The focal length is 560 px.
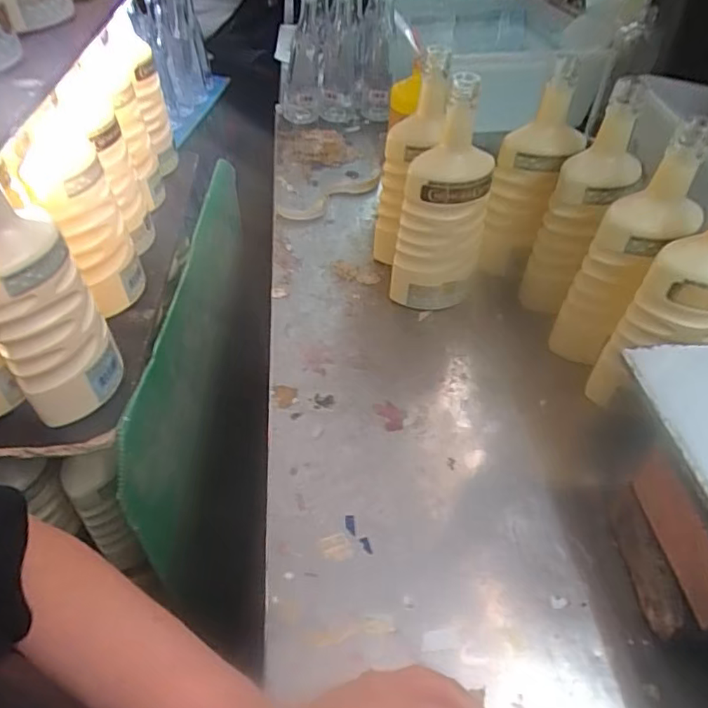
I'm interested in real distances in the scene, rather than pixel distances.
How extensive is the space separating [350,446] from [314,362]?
11.6 cm

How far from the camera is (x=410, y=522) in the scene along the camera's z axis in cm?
47.6

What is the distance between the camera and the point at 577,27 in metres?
1.018

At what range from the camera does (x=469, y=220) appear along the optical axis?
0.616 m

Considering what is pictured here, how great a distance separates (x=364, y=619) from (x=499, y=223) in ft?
1.651

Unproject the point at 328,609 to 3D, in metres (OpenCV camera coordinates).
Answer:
(-0.019, 0.193, 0.419)

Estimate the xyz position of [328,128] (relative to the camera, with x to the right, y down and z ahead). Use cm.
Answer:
(-4.6, -39.4, 97.5)

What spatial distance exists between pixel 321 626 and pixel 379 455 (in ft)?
0.542

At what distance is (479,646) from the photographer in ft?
1.339

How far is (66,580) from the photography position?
33.7 cm

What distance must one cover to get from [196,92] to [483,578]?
1.081 meters

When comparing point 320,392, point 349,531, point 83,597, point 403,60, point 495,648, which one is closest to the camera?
point 83,597

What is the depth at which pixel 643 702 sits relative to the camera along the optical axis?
1.287 feet

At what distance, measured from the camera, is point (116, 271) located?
0.584m

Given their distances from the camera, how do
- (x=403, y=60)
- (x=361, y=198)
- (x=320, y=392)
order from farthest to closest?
(x=403, y=60), (x=361, y=198), (x=320, y=392)

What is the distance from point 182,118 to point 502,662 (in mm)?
1098

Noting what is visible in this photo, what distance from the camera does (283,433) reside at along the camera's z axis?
536mm

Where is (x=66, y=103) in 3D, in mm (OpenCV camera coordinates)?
(-279, -243, 532)

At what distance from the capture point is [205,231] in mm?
765

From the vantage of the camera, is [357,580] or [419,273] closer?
[357,580]

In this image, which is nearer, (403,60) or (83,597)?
(83,597)

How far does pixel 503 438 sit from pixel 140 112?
582 mm
